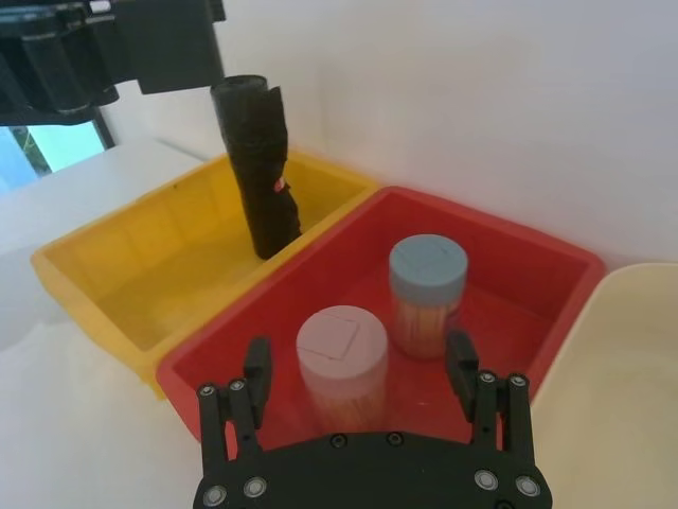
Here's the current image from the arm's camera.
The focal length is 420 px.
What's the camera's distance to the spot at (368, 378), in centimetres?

roughly 21.4 centimetres

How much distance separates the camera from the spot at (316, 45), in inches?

roughly 13.8 inches

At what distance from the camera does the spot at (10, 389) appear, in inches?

roughly 12.6 inches

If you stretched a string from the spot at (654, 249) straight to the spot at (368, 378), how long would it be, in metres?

roughly 0.209 metres

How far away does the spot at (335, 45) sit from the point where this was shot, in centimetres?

roughly 33.9 centimetres

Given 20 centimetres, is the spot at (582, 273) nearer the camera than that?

no

